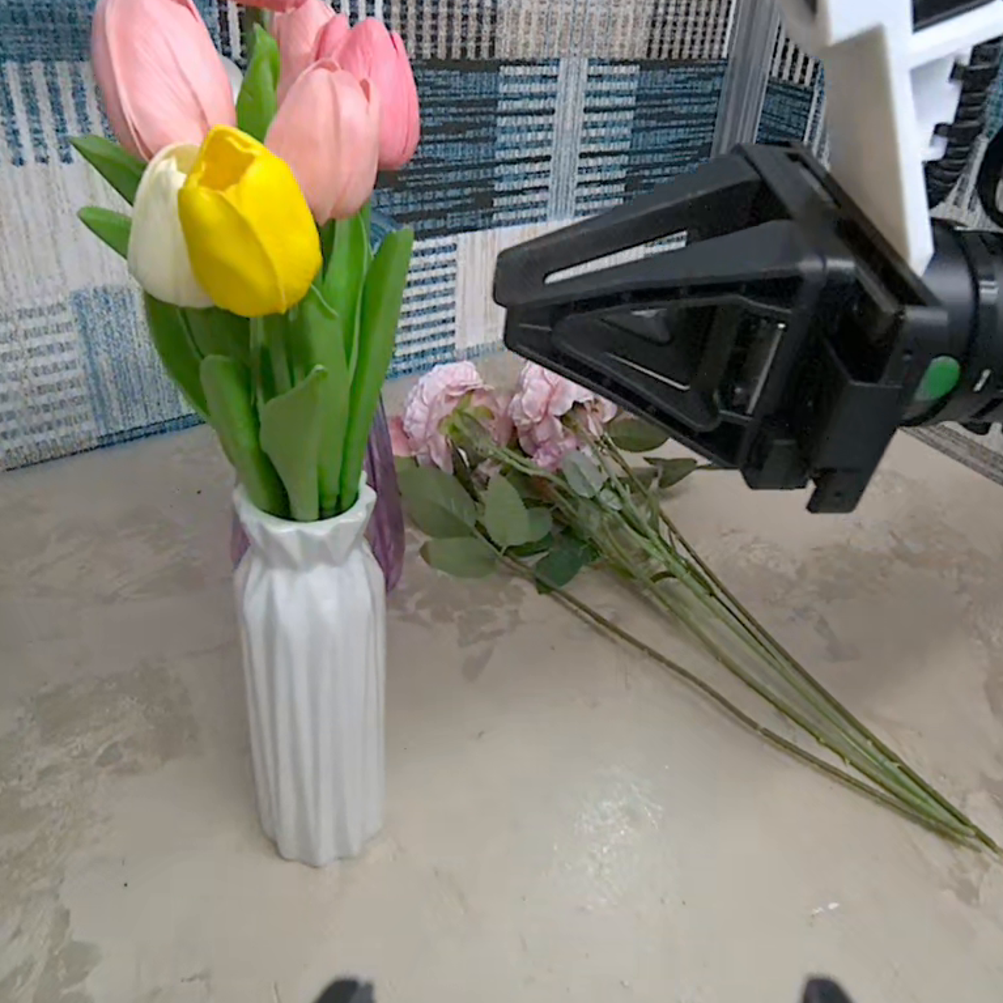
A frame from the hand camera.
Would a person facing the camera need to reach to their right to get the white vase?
Yes.
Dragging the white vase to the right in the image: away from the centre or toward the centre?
Toward the centre.
